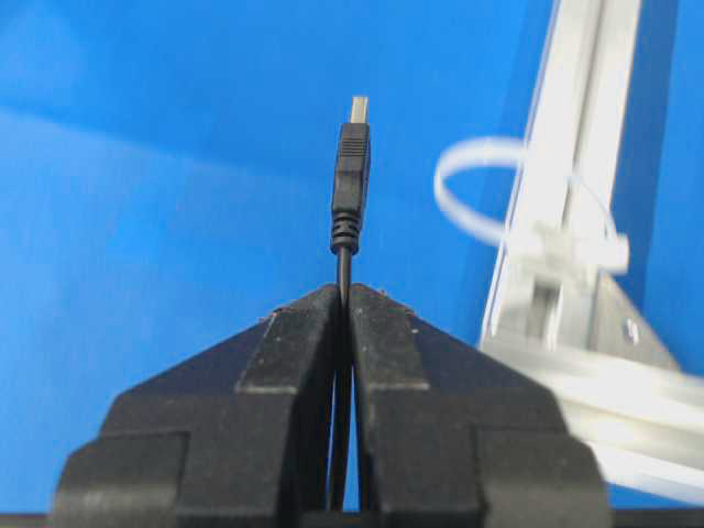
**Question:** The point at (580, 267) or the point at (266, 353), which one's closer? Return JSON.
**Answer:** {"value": "point at (266, 353)"}

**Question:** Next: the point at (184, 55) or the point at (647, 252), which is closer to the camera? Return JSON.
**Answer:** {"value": "point at (647, 252)"}

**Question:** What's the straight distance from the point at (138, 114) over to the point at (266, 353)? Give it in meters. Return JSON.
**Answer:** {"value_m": 0.201}

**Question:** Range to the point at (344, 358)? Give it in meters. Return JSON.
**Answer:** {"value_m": 0.135}

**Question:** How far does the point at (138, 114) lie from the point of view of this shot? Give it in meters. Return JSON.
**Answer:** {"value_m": 0.280}

